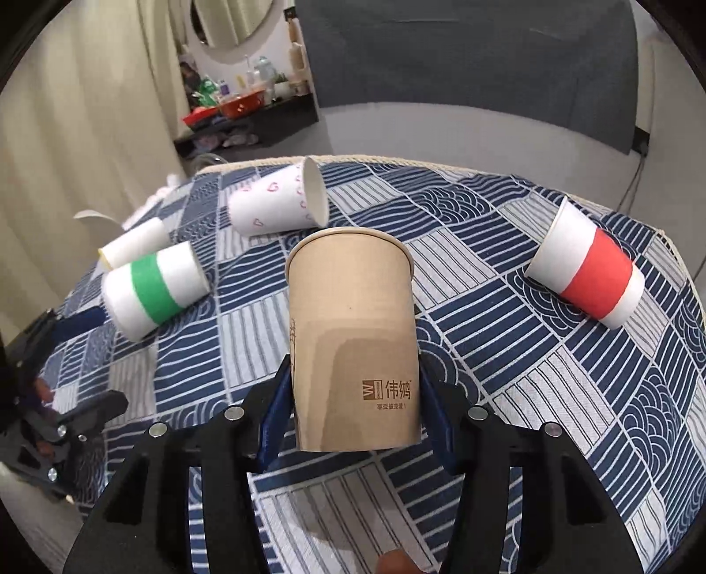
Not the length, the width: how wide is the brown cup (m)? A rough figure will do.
Around 0.05 metres, I'd say.
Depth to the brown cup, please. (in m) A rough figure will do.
I'd say 0.10 metres.
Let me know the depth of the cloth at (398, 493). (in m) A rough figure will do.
0.11 metres.
